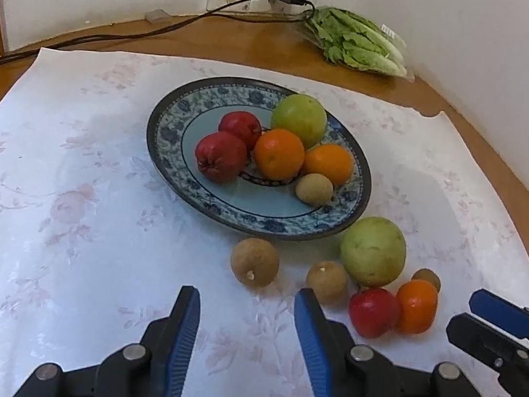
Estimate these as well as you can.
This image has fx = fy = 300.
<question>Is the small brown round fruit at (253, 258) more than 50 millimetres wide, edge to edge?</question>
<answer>no</answer>
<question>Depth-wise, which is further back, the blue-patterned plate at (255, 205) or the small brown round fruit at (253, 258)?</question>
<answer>blue-patterned plate</answer>
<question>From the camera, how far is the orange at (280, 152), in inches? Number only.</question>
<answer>7.6</answer>
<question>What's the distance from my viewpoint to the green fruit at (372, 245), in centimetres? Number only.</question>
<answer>15.9</answer>
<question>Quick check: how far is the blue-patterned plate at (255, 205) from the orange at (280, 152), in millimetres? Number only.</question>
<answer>38</answer>
